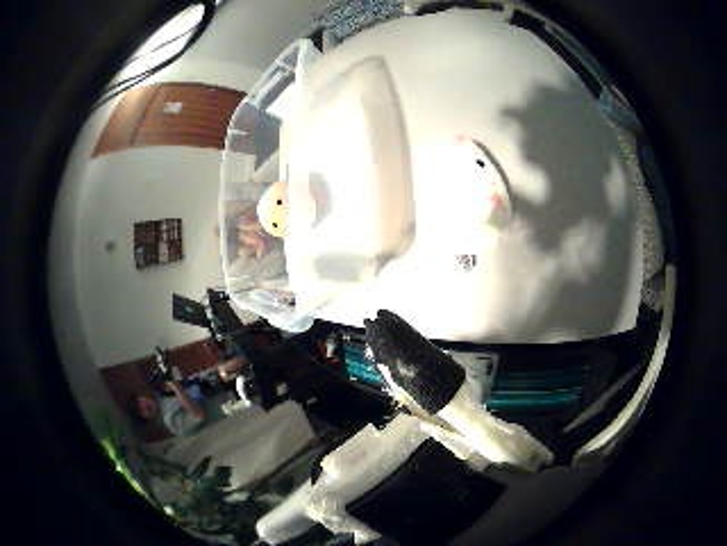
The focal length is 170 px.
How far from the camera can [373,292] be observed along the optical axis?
1.055 feet

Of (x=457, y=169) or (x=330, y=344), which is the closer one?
(x=457, y=169)

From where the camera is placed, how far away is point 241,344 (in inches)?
27.98

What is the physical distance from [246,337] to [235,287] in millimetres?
666

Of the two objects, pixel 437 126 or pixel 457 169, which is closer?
pixel 457 169

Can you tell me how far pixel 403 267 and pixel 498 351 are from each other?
24.0 centimetres

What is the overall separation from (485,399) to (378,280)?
33.3 cm

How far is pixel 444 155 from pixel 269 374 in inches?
40.79

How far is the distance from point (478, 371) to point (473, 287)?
0.576 feet

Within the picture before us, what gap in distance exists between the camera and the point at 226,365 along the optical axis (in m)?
0.590

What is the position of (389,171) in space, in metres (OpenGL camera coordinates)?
(0.052, 0.168, -0.267)

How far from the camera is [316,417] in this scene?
108.2 cm

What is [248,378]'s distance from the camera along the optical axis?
0.618 metres

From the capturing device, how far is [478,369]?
24.6 cm

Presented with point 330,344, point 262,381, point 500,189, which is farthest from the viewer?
point 330,344

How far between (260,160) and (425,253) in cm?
44.1

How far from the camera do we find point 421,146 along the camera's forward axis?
0.229 metres

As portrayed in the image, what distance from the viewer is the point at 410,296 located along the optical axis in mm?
281

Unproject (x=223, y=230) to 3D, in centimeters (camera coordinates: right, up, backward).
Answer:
(-29.1, 8.1, -29.9)

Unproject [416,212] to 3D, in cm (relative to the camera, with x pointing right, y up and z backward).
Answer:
(9.0, 8.9, -25.4)

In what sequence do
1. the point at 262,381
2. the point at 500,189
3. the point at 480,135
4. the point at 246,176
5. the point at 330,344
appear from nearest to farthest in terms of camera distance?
the point at 500,189
the point at 480,135
the point at 246,176
the point at 262,381
the point at 330,344

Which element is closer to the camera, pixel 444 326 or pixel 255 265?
pixel 444 326

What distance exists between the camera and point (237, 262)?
32.3cm
